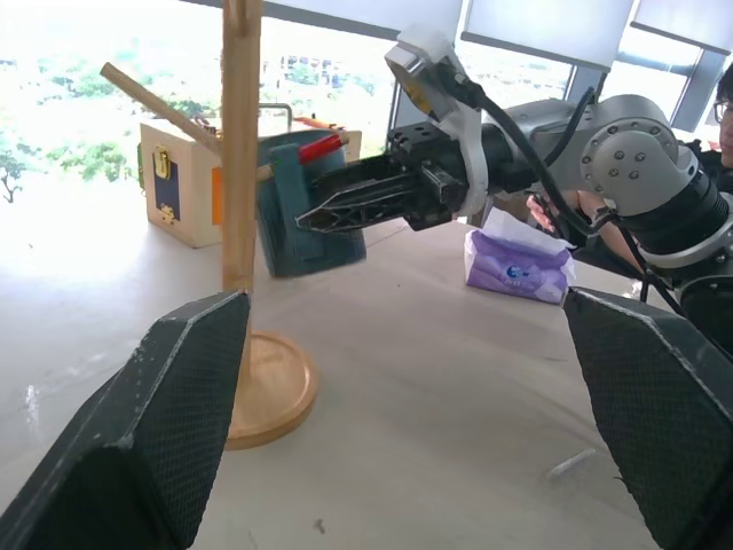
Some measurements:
closest between the point at (146, 136) and the point at (89, 306) = point at (89, 306)
the point at (31, 430) distance to camera (centimetres) = 26.6
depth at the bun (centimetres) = not visible
pixel of the mug = (286, 245)
pixel of the red-tipped peg = (320, 146)
